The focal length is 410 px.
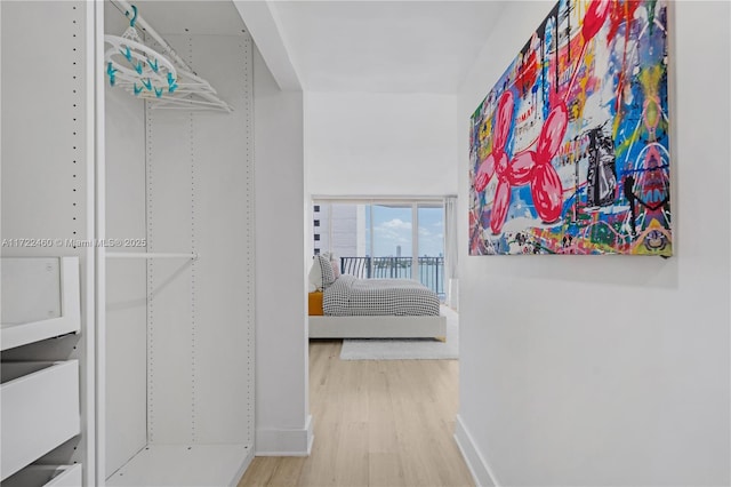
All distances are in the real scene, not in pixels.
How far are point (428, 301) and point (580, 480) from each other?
13.0ft

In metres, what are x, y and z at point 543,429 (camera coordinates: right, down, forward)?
(0.58, 0.61, 1.35)

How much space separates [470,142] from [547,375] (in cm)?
127

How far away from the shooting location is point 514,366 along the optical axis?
1.60m

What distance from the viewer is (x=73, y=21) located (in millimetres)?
838

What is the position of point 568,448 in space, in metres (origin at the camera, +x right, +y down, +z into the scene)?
(0.58, 0.59, 1.19)

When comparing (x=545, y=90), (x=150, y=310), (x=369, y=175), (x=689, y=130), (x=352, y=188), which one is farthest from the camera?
(x=352, y=188)

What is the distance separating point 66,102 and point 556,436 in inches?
60.5

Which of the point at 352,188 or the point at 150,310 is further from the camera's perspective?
the point at 352,188

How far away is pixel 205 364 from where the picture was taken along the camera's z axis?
7.68 ft

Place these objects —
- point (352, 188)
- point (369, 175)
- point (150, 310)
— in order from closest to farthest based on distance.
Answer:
point (150, 310) < point (369, 175) < point (352, 188)

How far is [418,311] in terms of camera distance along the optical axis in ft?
16.6

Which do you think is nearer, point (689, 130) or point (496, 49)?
point (689, 130)

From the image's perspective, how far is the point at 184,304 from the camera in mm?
2340

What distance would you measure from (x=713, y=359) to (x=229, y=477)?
6.72 feet

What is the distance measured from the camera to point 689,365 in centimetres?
75

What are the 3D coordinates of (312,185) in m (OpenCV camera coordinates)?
(-0.96, -1.04, 7.46)

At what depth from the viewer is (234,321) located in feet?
7.74

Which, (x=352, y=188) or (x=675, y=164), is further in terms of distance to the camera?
(x=352, y=188)

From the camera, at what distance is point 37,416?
0.73m

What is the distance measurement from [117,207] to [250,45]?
116 centimetres

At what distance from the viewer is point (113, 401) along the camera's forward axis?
2.06 meters

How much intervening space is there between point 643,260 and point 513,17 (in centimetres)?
119
